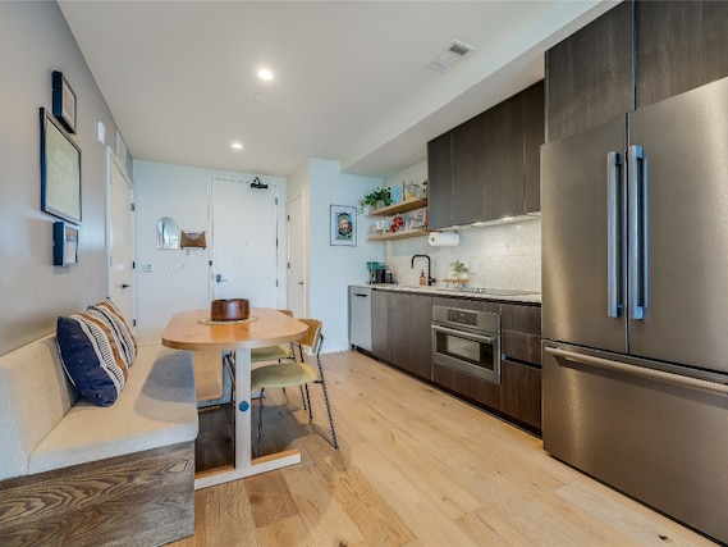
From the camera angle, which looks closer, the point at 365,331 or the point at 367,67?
the point at 367,67

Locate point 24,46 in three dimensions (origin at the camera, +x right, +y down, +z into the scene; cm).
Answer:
(-152, -102, 169)

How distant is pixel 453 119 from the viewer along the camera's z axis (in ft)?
10.3

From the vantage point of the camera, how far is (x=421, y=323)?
11.0 ft

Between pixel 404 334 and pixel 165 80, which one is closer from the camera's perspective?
pixel 165 80

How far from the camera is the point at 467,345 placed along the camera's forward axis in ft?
9.13

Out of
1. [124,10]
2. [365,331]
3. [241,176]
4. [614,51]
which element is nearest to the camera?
[614,51]

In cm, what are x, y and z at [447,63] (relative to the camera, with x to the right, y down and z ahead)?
(59, -149, 255)

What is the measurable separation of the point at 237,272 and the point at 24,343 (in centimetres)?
386

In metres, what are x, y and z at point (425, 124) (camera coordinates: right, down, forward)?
(0.56, -1.34, 3.26)

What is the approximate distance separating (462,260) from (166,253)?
395 centimetres

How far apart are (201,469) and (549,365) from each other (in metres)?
1.99

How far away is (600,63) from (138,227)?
522cm

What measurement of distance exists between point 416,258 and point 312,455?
282 centimetres

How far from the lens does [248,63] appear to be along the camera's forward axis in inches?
102

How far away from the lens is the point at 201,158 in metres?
4.84

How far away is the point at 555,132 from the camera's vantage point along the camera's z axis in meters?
2.04

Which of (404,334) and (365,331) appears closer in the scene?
(404,334)

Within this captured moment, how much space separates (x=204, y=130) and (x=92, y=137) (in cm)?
121

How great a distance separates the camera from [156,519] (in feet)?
4.79

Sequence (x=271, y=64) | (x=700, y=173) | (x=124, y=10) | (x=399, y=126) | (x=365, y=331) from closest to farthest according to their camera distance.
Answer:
(x=700, y=173) < (x=124, y=10) < (x=271, y=64) < (x=399, y=126) < (x=365, y=331)

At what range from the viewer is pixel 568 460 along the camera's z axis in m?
1.92

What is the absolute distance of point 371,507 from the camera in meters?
1.65
